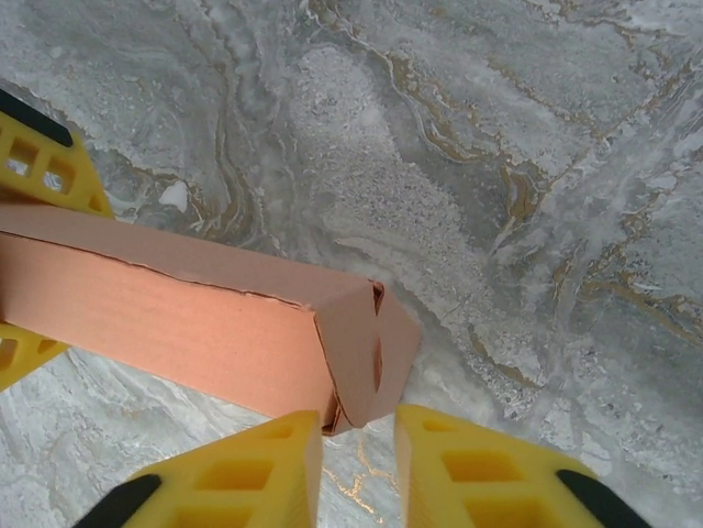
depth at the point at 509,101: 22.3cm
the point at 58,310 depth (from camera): 12.7cm
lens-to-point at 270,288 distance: 10.1cm
